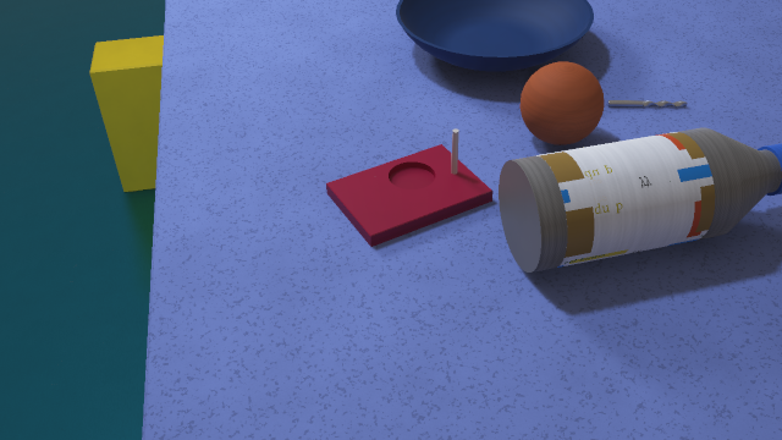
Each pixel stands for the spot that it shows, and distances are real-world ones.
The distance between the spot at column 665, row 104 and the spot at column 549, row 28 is 13.5 centimeters.
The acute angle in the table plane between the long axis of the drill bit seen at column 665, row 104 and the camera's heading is 86°.
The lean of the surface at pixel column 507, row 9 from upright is 57°.
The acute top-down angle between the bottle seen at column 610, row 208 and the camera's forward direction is 77°.
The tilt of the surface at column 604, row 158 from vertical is 88°.
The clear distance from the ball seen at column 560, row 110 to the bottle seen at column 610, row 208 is 5.1 centimeters.
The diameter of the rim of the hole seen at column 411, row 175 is 3.1 centimeters.
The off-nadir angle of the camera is 51°.
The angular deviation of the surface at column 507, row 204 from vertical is 0°.
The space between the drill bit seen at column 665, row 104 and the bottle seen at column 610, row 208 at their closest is 10.8 centimeters.
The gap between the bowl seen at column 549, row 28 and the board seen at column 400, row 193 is 8.6 centimeters.
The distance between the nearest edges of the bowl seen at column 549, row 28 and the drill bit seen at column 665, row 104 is 5.2 centimeters.
